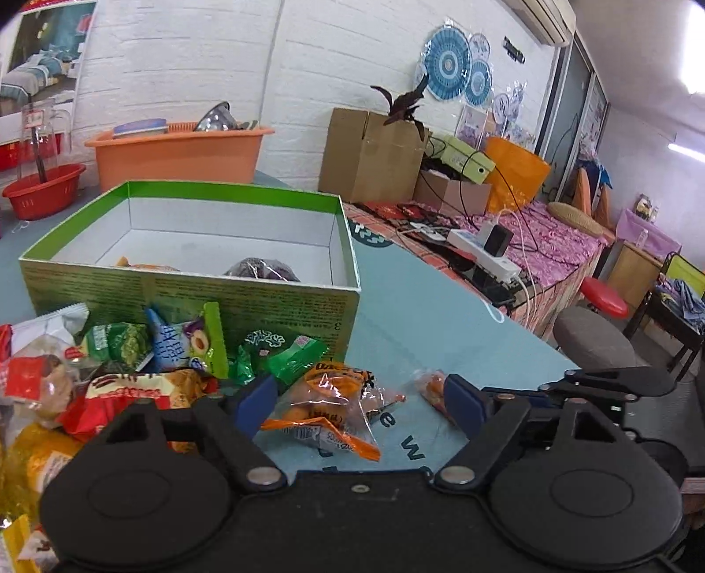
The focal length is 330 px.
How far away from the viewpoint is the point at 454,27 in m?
0.851

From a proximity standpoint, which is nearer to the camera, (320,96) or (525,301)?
(525,301)

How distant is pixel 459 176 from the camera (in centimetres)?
95.8

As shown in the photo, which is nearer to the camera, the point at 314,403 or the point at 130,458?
the point at 130,458

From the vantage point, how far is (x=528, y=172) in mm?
1094

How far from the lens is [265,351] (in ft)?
0.630

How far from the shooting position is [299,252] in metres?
0.380

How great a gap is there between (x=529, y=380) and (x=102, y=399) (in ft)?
1.040

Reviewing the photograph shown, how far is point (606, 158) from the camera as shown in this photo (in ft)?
8.276

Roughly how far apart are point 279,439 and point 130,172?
441 millimetres

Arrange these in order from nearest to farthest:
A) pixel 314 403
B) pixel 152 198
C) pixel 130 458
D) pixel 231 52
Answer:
pixel 130 458 → pixel 314 403 → pixel 152 198 → pixel 231 52

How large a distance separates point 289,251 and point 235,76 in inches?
21.24

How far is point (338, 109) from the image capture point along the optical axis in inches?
30.86

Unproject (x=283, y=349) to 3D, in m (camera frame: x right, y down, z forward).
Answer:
(-0.049, 0.030, 0.200)

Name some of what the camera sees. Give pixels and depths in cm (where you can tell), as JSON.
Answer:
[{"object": "green open box", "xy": [194, 299], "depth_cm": 18.9}, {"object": "orange packet", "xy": [326, 410], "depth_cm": 16.7}, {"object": "red basin", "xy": [44, 194]}]

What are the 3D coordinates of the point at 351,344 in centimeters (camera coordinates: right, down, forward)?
(-0.8, 3.4, 26.6)

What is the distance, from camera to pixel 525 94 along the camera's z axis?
53.36 inches

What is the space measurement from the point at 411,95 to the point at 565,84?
1.788 metres
